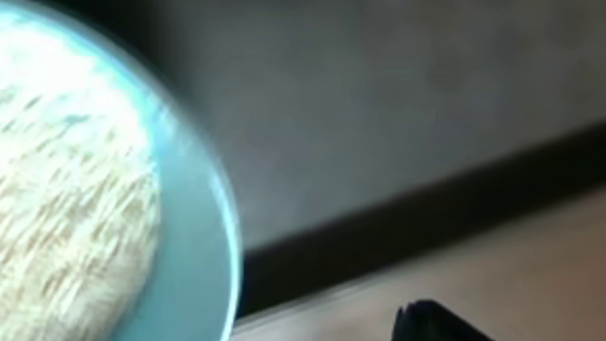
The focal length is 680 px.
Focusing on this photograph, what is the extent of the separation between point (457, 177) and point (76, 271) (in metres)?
0.104

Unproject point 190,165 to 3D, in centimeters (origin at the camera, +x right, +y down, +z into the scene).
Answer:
(-2.5, -0.1, 15.0)

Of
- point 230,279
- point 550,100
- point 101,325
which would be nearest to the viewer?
point 230,279

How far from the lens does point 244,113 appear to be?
170 millimetres

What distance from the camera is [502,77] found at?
18.6cm

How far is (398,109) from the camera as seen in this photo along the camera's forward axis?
18.2cm

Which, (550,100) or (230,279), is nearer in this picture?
(230,279)

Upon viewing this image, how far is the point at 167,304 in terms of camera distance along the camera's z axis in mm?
161

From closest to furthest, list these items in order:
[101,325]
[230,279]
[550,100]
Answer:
[230,279], [101,325], [550,100]

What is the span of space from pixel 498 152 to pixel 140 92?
0.328ft

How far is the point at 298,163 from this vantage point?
180mm

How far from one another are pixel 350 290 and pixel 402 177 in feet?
0.120

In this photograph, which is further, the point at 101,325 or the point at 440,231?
the point at 440,231

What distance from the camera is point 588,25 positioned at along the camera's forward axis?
0.187 meters

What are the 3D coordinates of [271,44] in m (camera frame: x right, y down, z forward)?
(-0.008, -0.031, 0.165)

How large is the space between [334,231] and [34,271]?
0.080m

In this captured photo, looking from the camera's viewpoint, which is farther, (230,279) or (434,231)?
(434,231)

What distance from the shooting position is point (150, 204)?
6.43 inches

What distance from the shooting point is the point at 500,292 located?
0.713ft

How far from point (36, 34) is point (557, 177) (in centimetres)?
14.5

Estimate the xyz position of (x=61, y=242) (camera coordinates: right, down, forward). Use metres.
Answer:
(-0.059, 0.018, 0.160)

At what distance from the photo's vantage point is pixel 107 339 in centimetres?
17.1

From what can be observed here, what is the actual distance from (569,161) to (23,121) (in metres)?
0.147
